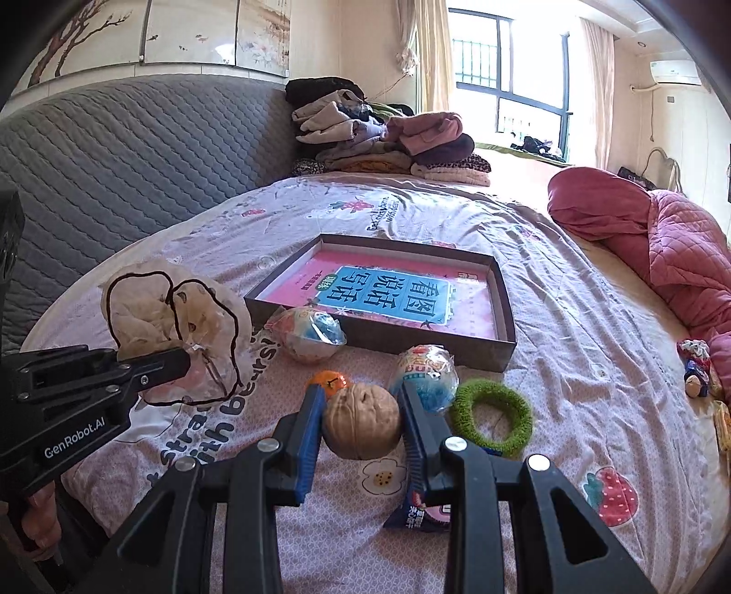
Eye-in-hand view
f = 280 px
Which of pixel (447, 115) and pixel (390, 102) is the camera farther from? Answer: pixel (390, 102)
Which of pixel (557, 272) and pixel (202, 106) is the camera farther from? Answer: pixel (202, 106)
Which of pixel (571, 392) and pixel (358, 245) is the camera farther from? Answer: pixel (358, 245)
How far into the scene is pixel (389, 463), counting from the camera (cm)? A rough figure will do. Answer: 18
